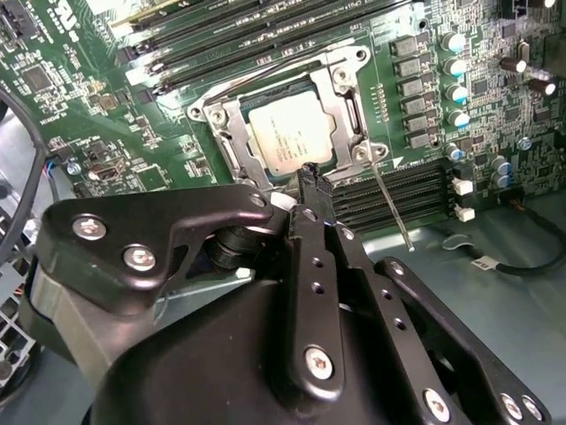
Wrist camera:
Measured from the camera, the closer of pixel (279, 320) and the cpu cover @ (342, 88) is pixel (279, 320).
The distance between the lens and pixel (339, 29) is 17.3 centimeters.
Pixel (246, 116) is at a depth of 19.2 centimeters.
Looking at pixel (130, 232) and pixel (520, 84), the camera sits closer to pixel (130, 232).
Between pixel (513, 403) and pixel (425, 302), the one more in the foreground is pixel (513, 403).
